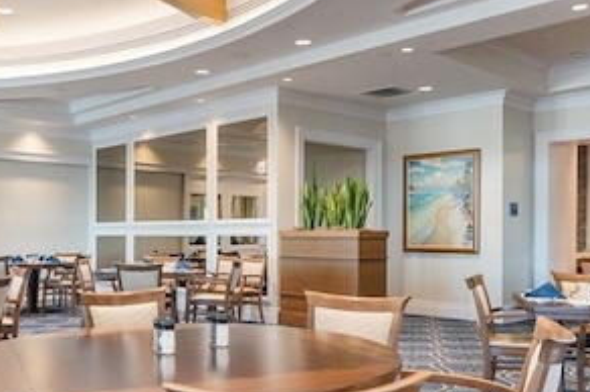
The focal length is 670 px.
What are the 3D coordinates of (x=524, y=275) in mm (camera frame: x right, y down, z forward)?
(3172, 1145, 9766)

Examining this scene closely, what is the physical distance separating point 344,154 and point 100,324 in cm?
716

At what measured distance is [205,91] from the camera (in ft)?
29.6

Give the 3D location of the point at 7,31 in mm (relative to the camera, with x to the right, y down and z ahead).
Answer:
(-3608, -2058, 8082)

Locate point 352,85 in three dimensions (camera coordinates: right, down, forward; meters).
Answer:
(0.69, -1.39, 8.73)

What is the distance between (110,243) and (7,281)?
23.3 ft

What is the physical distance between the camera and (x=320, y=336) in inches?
108

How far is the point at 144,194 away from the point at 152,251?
0.97 metres

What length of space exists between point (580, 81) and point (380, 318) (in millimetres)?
7153

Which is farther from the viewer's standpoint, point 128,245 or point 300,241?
point 128,245

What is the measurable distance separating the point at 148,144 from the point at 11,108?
2322 millimetres

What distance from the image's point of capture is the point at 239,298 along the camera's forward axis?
7.26m

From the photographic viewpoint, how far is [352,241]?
711 cm

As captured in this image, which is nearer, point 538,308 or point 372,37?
point 538,308

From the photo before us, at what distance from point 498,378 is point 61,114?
847cm

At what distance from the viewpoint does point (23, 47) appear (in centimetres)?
856

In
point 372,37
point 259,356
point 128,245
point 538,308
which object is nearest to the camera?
point 259,356

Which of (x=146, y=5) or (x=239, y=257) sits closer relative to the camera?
(x=146, y=5)

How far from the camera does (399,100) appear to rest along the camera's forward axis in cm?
978

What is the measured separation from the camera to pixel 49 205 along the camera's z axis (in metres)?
11.5

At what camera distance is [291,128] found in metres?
9.03

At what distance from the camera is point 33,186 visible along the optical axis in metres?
11.3

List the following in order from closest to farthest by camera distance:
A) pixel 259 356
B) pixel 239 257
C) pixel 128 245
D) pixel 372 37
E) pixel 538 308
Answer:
pixel 259 356 < pixel 538 308 < pixel 372 37 < pixel 239 257 < pixel 128 245
